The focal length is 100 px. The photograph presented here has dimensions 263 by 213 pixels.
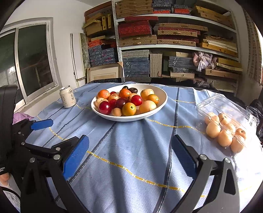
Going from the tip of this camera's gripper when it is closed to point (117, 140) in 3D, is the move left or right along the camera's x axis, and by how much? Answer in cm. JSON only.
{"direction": "left", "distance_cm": 2.9}

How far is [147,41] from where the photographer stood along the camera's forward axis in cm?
110.6

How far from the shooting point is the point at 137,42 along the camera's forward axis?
1156mm

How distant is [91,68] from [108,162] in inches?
66.16

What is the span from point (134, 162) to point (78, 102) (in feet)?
1.21

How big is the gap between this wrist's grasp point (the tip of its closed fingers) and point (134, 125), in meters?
0.13

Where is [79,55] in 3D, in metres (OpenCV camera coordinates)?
(-0.843, -0.869, 1.377)

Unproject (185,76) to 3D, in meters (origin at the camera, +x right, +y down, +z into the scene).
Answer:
(0.751, -0.424, 1.166)

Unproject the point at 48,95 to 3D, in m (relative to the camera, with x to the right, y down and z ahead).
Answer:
(-1.060, -0.157, 0.991)

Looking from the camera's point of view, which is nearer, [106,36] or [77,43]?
[77,43]

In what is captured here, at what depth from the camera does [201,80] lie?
42.35 inches

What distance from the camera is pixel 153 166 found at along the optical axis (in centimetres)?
15.4

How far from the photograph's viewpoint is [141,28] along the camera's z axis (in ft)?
3.18

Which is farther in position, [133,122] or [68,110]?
[68,110]

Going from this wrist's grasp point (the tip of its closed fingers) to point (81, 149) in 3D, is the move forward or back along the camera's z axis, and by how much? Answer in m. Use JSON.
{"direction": "back", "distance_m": 0.036}

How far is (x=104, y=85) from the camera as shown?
0.62m

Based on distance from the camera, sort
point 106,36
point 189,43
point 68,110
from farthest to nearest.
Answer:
1. point 106,36
2. point 189,43
3. point 68,110

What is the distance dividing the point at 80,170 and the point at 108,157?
0.06 metres

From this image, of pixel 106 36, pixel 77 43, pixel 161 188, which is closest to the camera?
pixel 161 188

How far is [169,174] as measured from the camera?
0.13 metres

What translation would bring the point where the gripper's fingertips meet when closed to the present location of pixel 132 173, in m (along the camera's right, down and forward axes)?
(0.004, 0.076, 0.015)

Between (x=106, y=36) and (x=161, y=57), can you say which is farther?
(x=106, y=36)

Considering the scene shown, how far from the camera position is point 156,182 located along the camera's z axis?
125mm

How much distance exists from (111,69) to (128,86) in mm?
1098

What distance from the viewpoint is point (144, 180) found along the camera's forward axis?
0.427ft

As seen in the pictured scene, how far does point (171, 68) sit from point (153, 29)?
2.311ft

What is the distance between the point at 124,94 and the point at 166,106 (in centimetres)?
14.7
